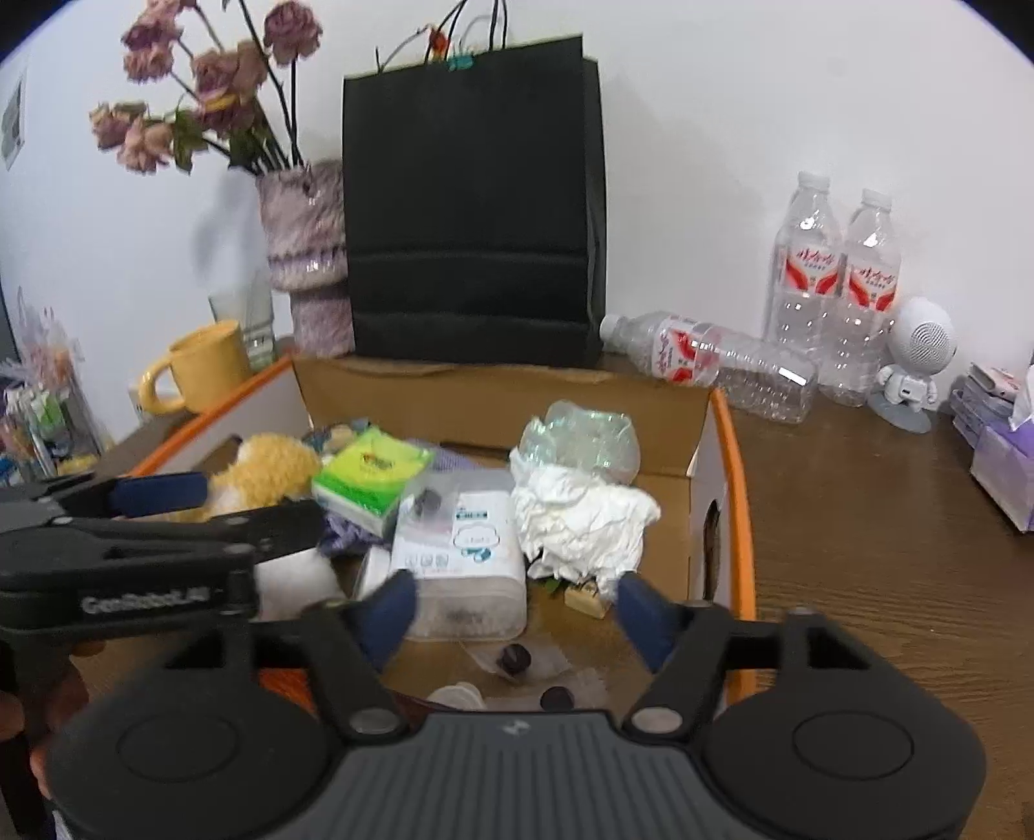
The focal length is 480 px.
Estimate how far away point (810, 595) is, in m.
0.233
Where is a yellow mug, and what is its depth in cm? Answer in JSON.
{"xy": [206, 362], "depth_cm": 43.2}
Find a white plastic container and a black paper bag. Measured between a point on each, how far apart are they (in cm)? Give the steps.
White plastic container: pixel (453, 532), depth ≈ 22.5 cm
Black paper bag: pixel (475, 182), depth ≈ 37.5 cm
Gap across the image ≈ 28.5 cm
Depth gap = 37.5 − 22.5 = 15.0 cm
Total distance = √(gap across the image² + depth gap²) = √(28.5² + 15.0²) = 32.2 cm
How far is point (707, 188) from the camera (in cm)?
40.4
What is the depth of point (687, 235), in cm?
44.1
